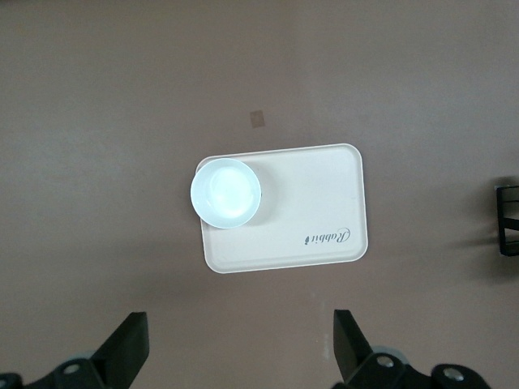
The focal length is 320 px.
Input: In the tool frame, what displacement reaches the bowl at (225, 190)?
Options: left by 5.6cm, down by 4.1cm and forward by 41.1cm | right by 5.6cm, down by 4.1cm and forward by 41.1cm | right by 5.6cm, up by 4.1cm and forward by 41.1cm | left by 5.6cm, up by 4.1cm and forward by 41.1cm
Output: left by 5.6cm, up by 4.1cm and forward by 41.1cm
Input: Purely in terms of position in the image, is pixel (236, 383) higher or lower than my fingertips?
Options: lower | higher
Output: lower
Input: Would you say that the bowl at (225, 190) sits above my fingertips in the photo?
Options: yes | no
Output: yes
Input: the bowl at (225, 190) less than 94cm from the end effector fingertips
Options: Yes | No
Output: Yes
